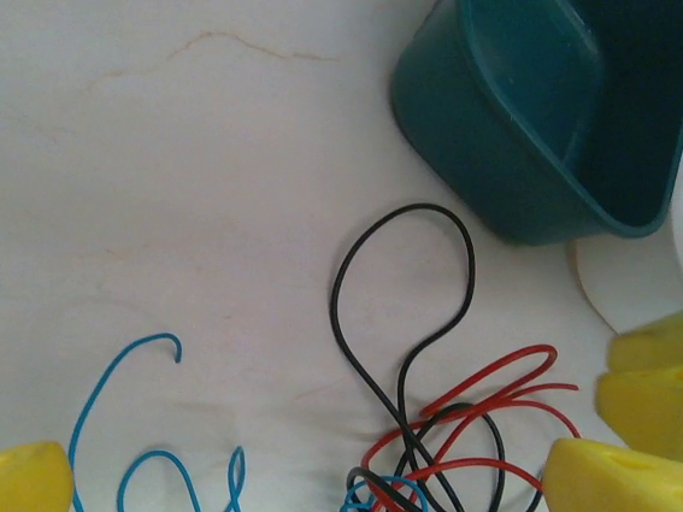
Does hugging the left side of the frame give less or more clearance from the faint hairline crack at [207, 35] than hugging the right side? Less
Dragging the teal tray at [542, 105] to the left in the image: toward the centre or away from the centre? Toward the centre
